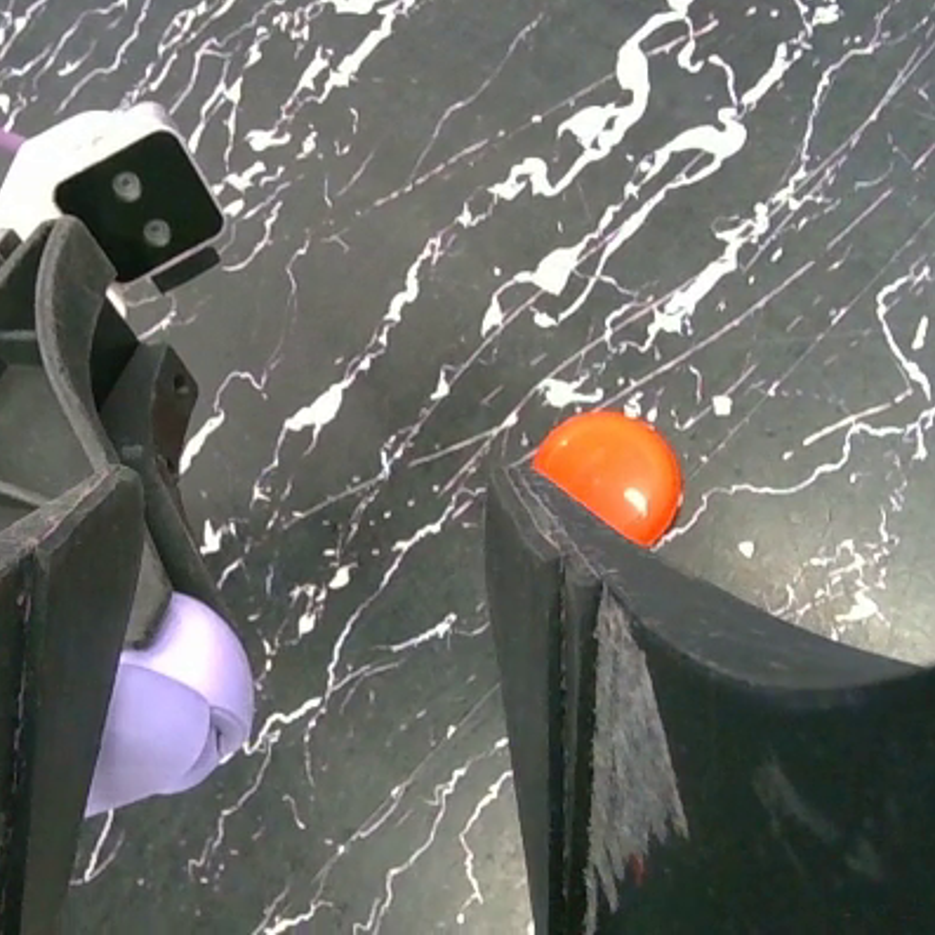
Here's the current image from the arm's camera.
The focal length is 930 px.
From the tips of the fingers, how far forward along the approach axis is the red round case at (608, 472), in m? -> 0.087 m from the fingertips.
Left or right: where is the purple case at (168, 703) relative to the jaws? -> My answer: left.
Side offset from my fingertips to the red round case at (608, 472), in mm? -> Close to 91 mm to the right.
